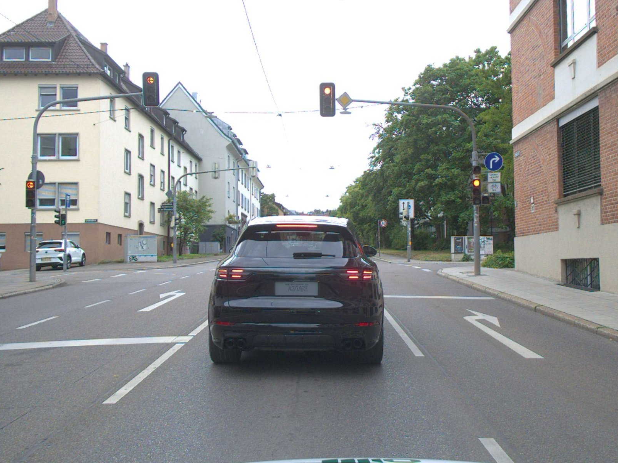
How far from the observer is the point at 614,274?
13700mm

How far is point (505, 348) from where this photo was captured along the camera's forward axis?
818 centimetres

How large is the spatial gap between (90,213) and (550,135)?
95.8 ft

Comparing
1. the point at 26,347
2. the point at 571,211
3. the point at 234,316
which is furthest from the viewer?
the point at 571,211

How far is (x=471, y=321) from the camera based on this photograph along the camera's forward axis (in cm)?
1063

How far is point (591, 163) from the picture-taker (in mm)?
15307

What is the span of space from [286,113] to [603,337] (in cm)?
2172

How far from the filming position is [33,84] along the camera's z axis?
39034 millimetres

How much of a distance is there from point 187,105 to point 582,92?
59.6 metres

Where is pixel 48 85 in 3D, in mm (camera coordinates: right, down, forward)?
(-15990, -8529, 39069)

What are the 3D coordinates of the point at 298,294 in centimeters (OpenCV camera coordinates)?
(-10, 62, 639)

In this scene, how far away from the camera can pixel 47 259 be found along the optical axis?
111 ft

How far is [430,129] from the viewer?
4305 centimetres

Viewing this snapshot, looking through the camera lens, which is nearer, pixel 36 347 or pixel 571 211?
pixel 36 347

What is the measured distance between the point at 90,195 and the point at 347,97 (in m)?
23.4

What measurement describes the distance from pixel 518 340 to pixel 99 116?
115 ft

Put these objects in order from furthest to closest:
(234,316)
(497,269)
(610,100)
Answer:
(497,269) > (610,100) > (234,316)

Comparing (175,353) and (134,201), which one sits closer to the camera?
(175,353)

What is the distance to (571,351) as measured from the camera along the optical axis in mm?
8020

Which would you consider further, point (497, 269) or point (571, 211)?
point (497, 269)

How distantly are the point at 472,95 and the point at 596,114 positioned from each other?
3223 cm

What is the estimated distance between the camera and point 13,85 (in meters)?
39.0

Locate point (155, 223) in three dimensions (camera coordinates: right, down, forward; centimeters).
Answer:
(-1239, -63, 5109)
